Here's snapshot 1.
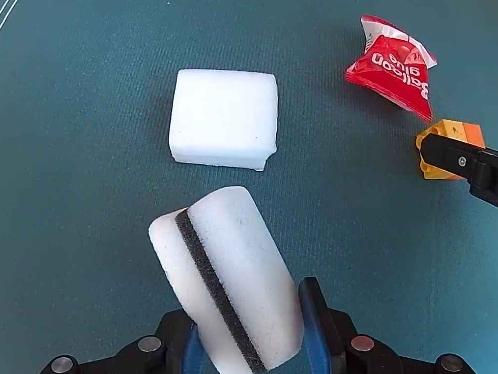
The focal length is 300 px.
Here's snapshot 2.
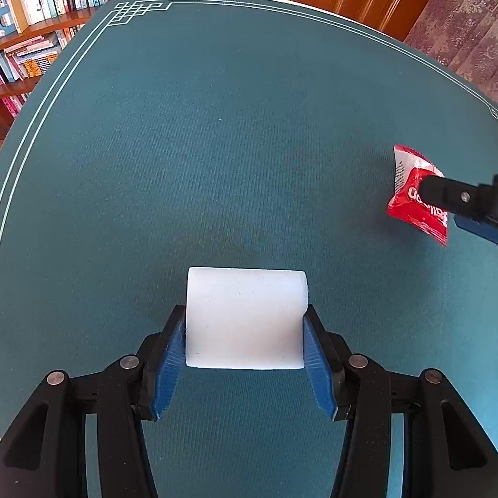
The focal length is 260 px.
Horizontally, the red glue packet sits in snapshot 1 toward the right.
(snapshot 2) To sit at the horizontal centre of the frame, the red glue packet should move left.
